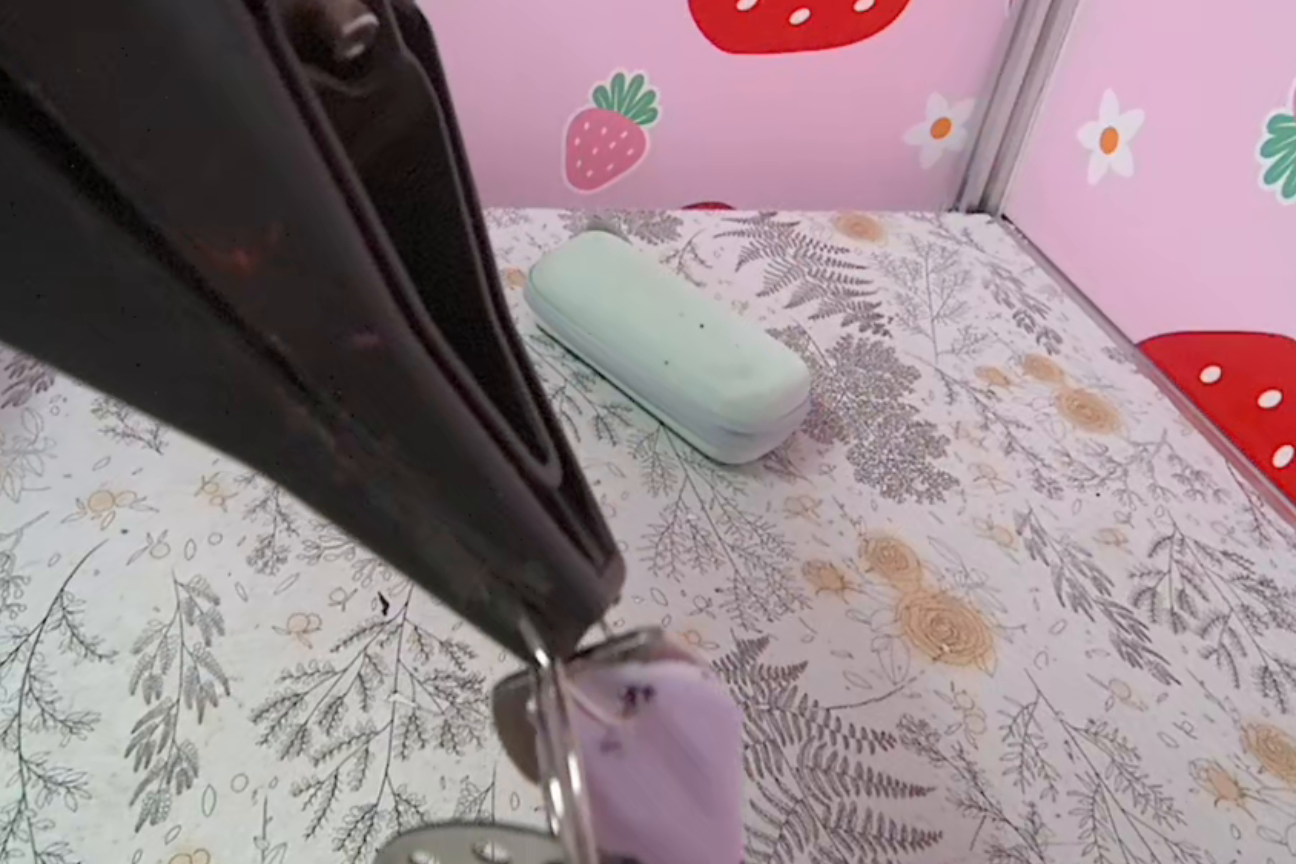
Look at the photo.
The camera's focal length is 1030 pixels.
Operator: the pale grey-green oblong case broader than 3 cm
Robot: Yes
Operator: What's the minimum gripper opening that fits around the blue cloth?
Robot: This image doesn't seem to have a blue cloth in it.
